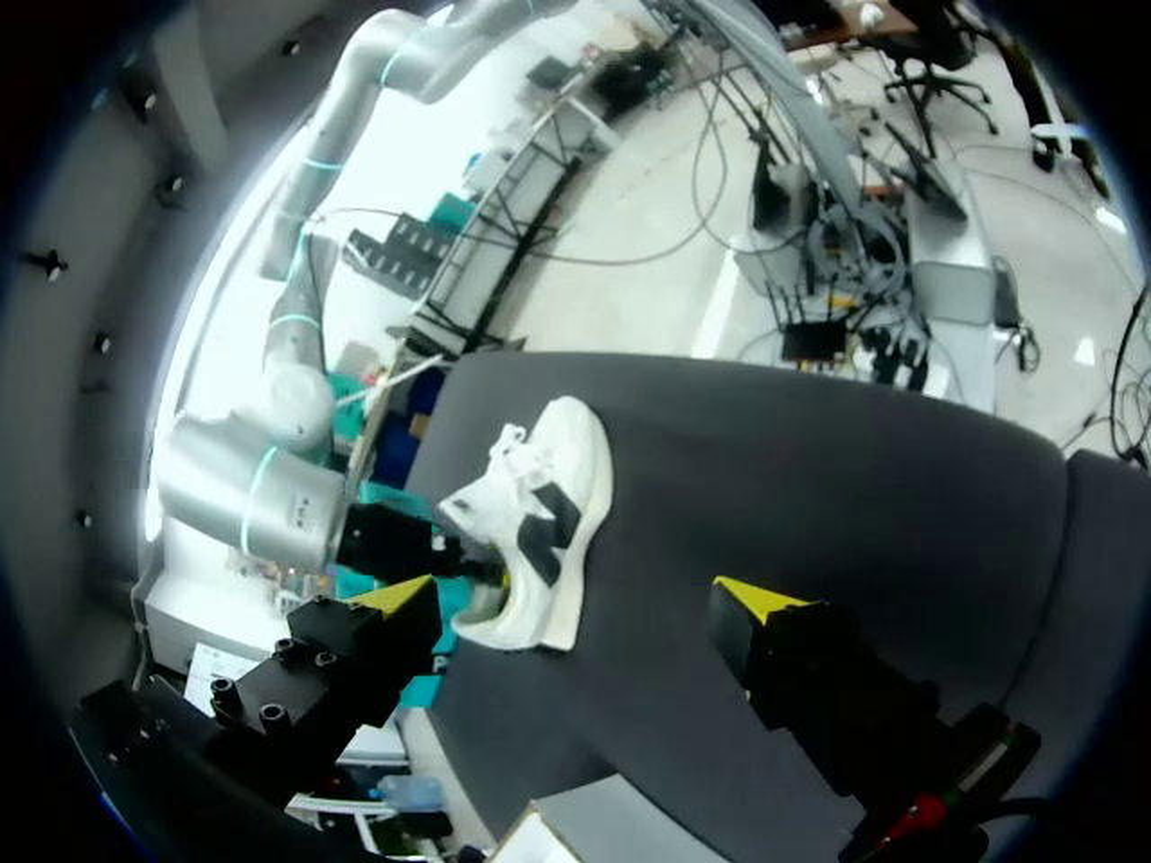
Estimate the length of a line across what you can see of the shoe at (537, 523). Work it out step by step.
Actual size ≈ 15.3 cm
Edges: (444, 500), (592, 538)
Size in pixels = √((592 − 444)² + (538 − 500)²) = 153 px
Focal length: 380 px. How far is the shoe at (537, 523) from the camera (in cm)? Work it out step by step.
Depth = focal length × actual size / size in pixels = 380 × 15.3 / 153 = 38.0 cm
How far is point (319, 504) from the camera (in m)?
0.246
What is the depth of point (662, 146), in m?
2.237
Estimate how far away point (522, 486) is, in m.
0.358
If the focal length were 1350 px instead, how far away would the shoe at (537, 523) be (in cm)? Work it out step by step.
Depth = focal length × actual size / size in pixels = 1350 × 15.3 / 153 = 135.0 cm
